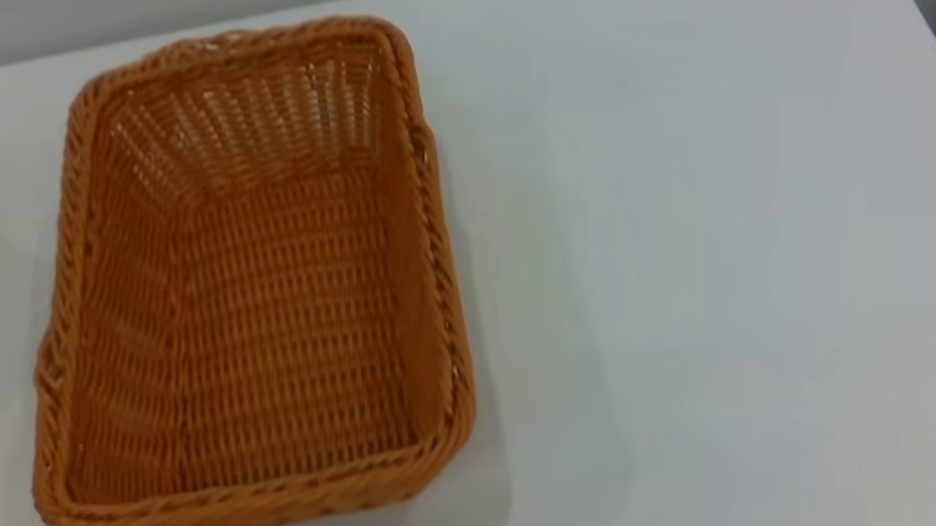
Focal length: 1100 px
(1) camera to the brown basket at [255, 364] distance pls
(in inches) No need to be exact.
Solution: 24
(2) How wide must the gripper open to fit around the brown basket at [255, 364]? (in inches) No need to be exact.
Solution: 8
